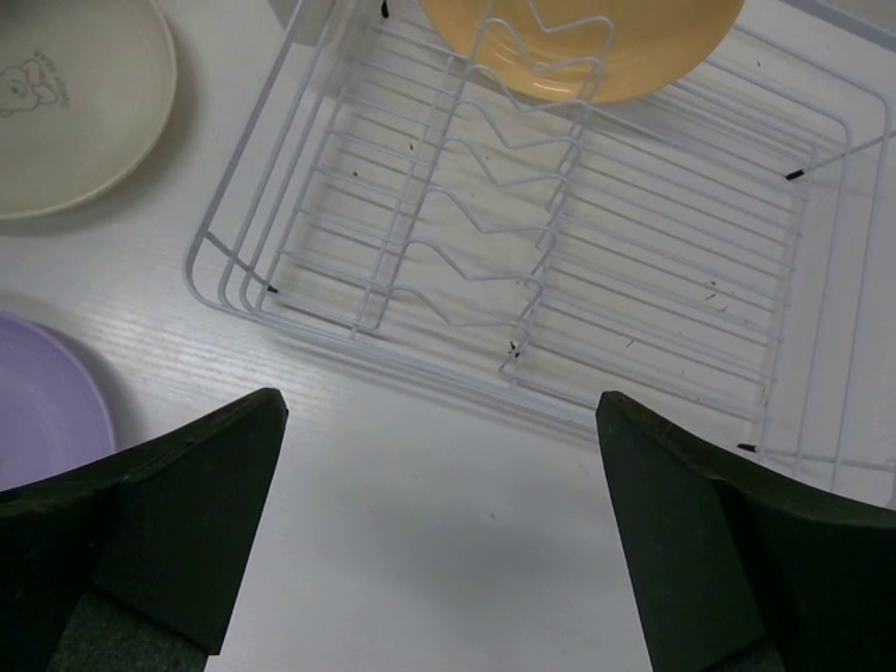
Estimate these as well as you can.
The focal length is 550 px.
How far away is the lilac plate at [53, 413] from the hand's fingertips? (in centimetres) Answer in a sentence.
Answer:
The distance separating the lilac plate at [53, 413] from the fingertips is 29.5 centimetres.
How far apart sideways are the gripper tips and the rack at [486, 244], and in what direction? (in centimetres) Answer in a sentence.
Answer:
With respect to the gripper tips, the lateral displacement of the rack at [486, 244] is 2.3 centimetres to the right.
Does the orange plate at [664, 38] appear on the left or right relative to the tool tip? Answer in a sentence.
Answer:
Relative to my fingers, the orange plate at [664, 38] is on my right.
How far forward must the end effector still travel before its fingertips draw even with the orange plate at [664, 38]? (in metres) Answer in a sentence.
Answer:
Measured along the approach axis, the fingertips are short of the orange plate at [664, 38] by 0.277 metres.
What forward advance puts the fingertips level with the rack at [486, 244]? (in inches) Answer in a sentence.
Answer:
The forward distance from the fingertips along the tool axis to the rack at [486, 244] is 8.9 inches.
